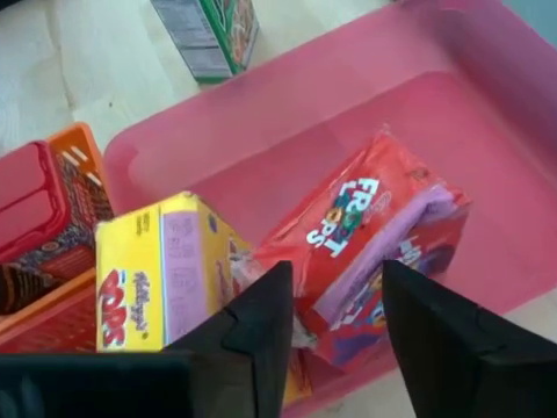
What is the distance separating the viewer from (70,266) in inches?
8.80

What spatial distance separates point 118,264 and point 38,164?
0.127 m

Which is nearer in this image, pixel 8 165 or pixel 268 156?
pixel 8 165

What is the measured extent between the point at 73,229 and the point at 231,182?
10.8cm

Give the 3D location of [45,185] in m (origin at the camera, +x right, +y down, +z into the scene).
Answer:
(-0.123, -0.013, 0.206)

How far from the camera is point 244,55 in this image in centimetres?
31.3

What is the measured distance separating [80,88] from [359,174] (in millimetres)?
335

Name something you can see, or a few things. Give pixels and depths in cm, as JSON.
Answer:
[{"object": "pink tray", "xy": [530, 151], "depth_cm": 23.1}]

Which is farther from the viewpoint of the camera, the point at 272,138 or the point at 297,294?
the point at 272,138

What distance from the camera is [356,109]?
27.8 cm

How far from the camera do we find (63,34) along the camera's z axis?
16.04 inches

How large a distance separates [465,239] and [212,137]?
17.8 centimetres

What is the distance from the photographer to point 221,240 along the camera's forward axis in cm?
13.9

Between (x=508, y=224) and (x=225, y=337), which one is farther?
(x=508, y=224)

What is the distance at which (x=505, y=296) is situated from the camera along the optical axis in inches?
7.96

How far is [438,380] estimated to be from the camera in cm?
7.0

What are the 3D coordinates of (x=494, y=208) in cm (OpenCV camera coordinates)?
(13.5, 0.0, 22.5)

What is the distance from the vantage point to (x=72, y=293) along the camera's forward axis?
20.6cm
